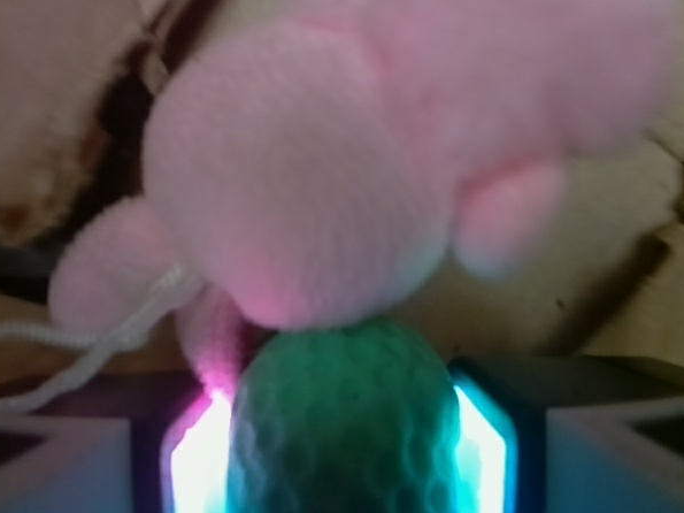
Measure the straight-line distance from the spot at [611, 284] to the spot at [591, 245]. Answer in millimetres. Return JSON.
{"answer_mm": 10}
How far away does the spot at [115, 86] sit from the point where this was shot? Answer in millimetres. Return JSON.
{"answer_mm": 59}
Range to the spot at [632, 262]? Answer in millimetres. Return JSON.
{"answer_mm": 80}
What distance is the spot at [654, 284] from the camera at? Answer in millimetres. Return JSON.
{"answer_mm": 81}
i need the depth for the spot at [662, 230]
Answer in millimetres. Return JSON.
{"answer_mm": 79}
